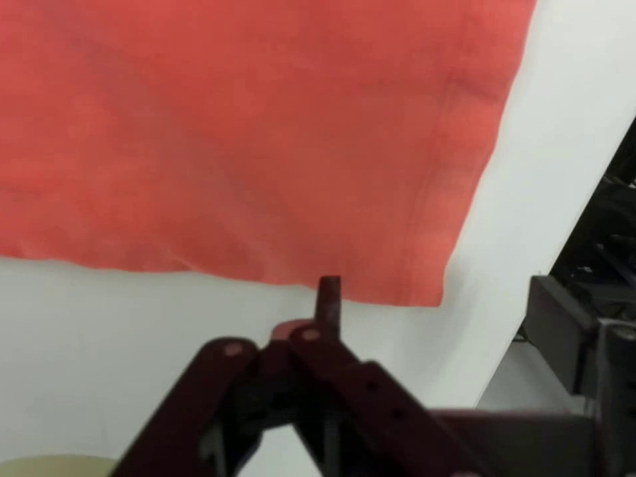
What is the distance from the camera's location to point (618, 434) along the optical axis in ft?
0.251

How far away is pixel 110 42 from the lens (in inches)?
5.21

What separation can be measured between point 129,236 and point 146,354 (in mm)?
61

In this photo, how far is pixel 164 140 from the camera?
14.9 cm

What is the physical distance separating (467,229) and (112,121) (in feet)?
0.419

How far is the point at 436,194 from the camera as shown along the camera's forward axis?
0.168 metres

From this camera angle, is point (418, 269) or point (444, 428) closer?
point (444, 428)

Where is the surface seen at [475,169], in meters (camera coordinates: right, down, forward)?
(0.054, -0.024, 0.165)

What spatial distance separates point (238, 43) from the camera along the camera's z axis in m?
0.136

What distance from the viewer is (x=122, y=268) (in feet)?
0.559

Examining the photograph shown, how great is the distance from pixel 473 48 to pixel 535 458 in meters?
0.113

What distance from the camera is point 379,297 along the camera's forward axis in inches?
7.45

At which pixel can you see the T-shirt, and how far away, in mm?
(287, 146), 153 mm

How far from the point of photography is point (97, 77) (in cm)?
13.7

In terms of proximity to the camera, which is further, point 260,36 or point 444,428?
point 260,36

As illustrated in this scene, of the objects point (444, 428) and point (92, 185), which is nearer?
point (444, 428)

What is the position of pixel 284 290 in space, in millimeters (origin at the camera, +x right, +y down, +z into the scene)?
(-13, 20, 190)

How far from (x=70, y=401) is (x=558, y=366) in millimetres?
189
